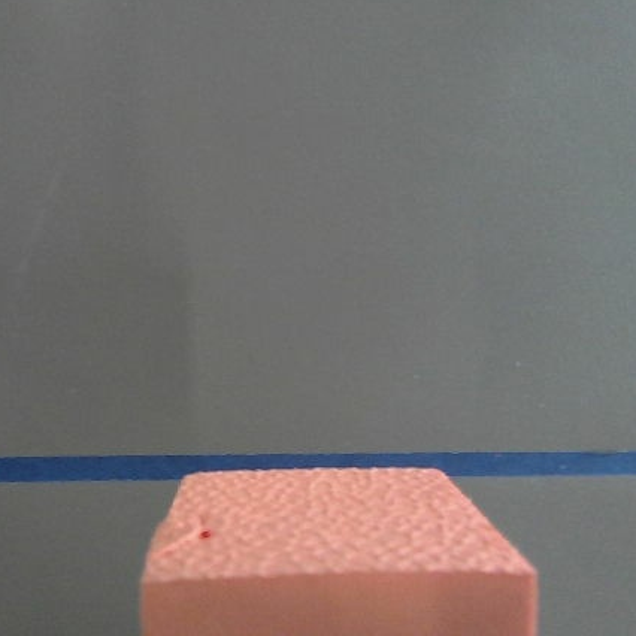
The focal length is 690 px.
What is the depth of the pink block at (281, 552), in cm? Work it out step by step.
Physical size ~ 5.3 cm
Edges: (148, 552), (518, 552)
Size in pixels = 518 - 148 = 370 px
Depth = focal length * physical size / size in pixels = 690 * 5.3 / 370 = 9.9 cm
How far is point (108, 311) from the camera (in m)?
0.284
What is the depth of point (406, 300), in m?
0.291
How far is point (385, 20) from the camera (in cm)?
30.5
